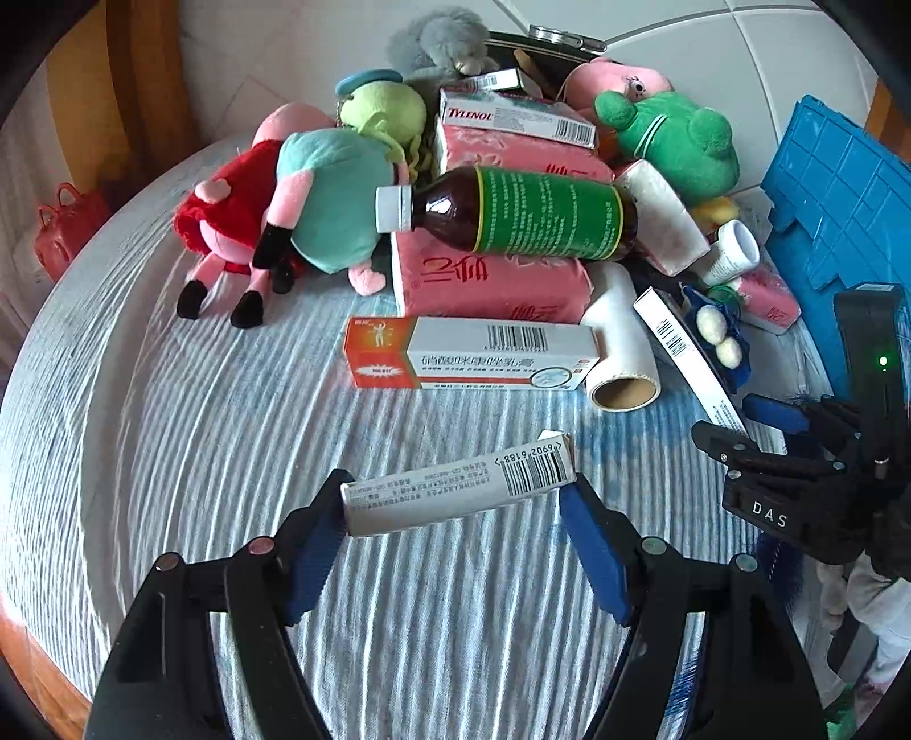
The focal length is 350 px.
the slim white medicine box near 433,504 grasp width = 16 millimetres
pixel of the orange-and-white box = 473,353
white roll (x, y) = 621,342
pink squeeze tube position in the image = Not in this picture
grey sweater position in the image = No grey sweater in this image
